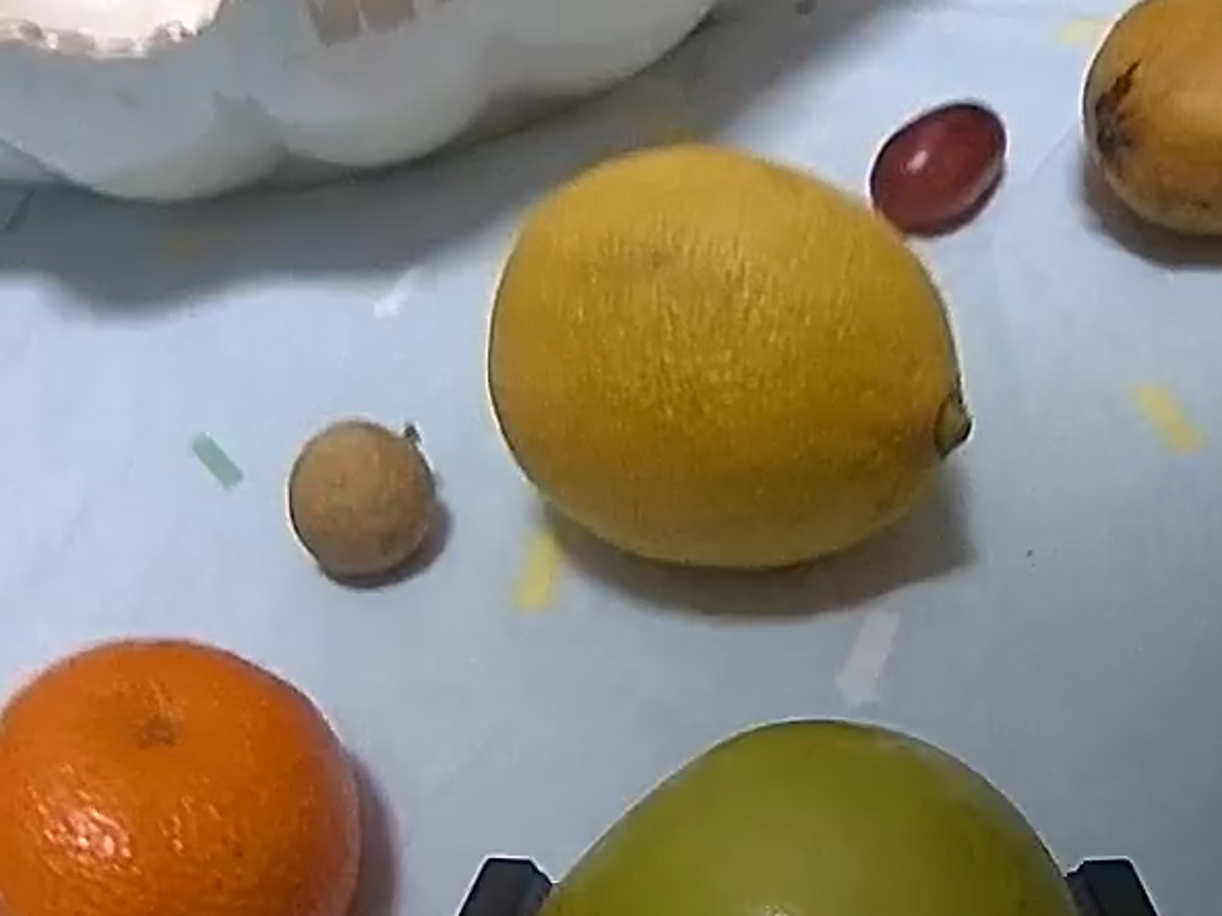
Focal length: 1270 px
> How wide do my fingers need to spread to hold the lemon seen at 720,360 (inches)? Return JSON.
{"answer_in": 2}
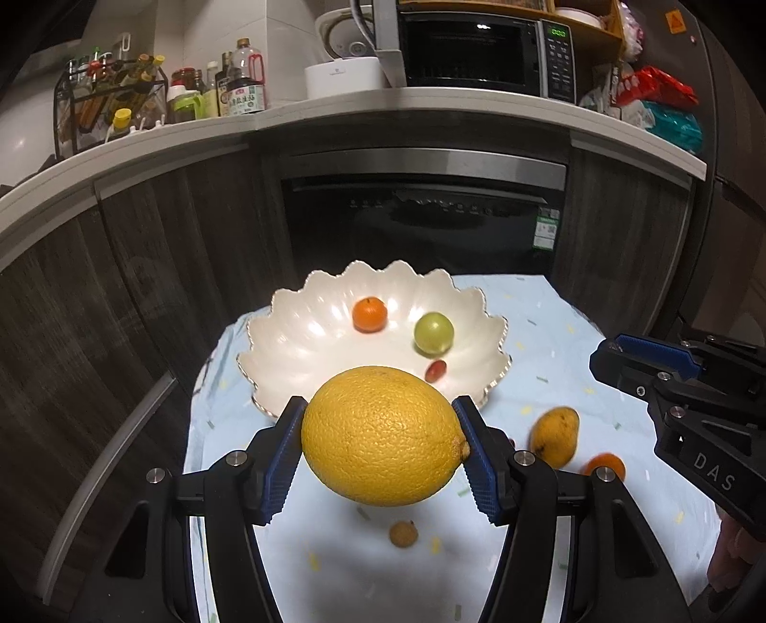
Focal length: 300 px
> How wide do my fingers need to spread to hold the green plum (inches)? Return JSON.
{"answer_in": 2}
